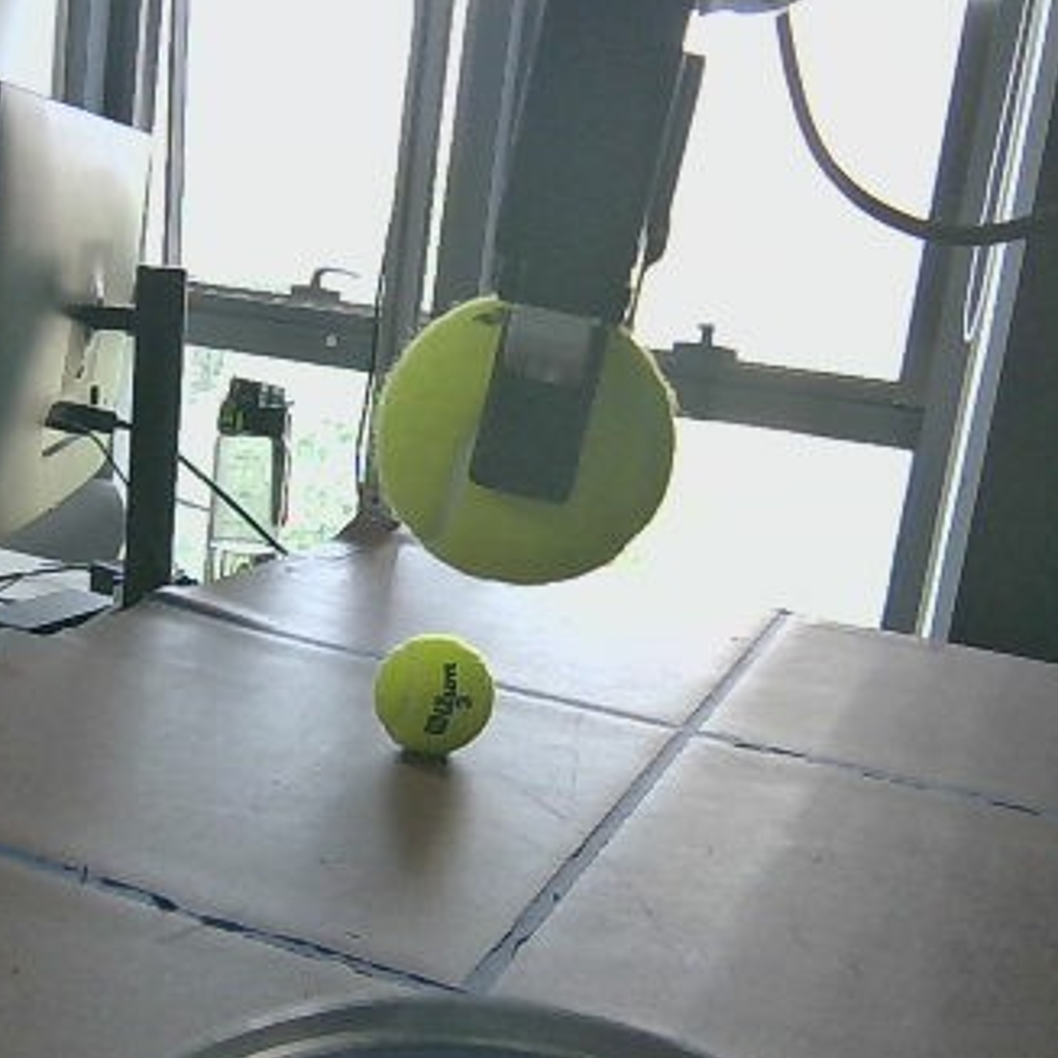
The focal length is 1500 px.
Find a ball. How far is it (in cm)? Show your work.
Pixel: (431, 690)
Opposite edges: (401, 644), (467, 743)
Size in the image = sqrt((467 - 401)**2 + (743 - 644)**2) = 119 px
Real size ~ 6.6 cm
Depth = focal length * real size / size in the image = 1500 * 6.6 / 119 = 83.2 cm
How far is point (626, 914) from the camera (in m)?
0.673
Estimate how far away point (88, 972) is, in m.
0.572
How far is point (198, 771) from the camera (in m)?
0.788
